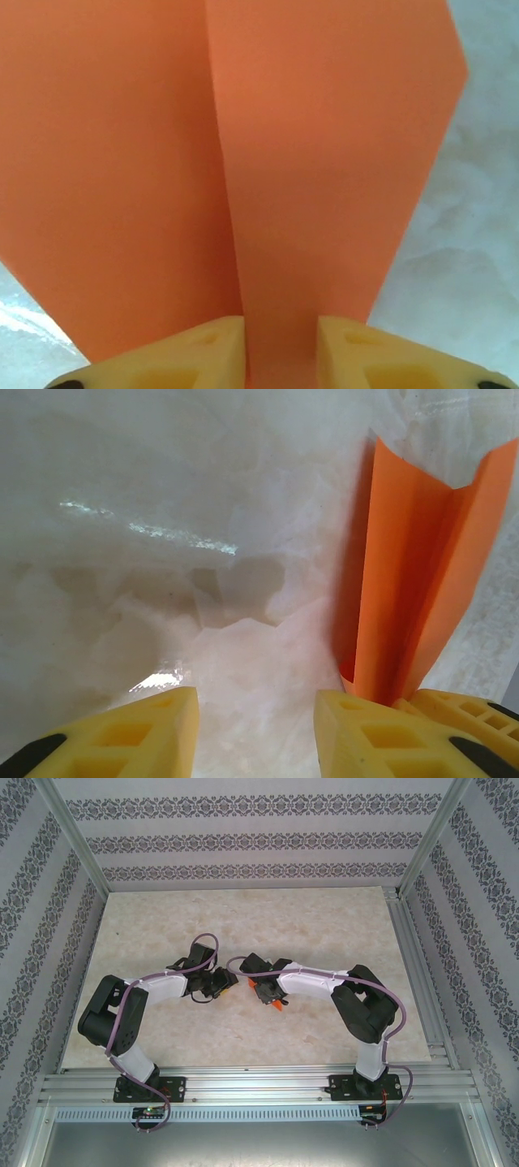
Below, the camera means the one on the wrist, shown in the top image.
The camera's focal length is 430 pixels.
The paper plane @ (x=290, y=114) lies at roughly 9.2 centimetres from the camera.
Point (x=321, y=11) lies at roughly 8.8 centimetres from the camera.
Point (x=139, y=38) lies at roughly 9.3 centimetres from the camera.
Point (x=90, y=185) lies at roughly 9.8 centimetres from the camera.
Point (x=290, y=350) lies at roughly 10.0 centimetres from the camera.
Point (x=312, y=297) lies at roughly 10.0 centimetres from the camera.
